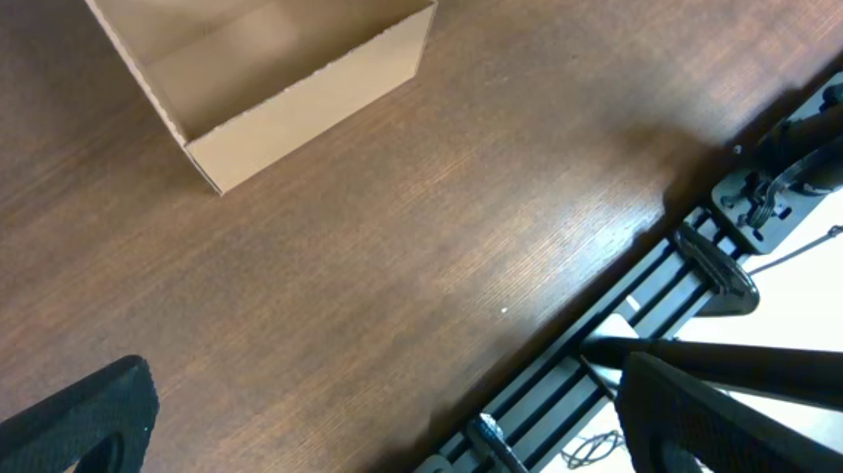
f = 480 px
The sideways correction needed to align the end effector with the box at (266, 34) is 11.0 cm left.
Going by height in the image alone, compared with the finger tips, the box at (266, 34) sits higher.
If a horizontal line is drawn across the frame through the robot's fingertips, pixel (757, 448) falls below it.
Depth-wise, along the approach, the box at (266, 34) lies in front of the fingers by 36.5 cm.
